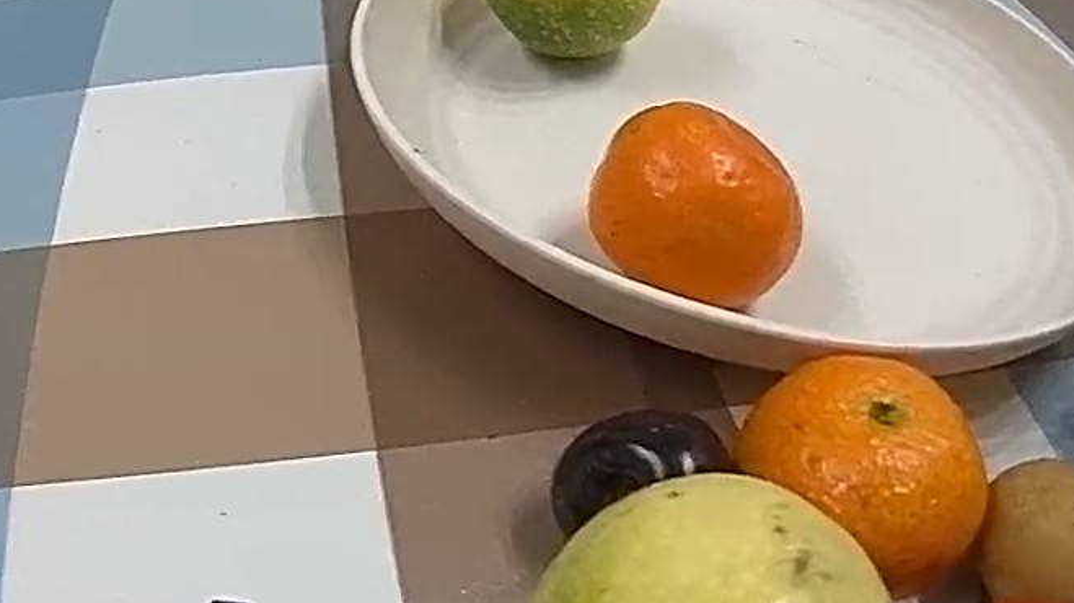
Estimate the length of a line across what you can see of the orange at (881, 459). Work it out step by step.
Real span ≈ 3.9 cm
Edges: (781, 379), (977, 537)
Span in pixels = √((977 − 781)² + (537 − 379)²) = 252 px
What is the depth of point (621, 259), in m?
0.184
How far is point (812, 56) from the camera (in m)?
0.281
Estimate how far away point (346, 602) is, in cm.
14.8
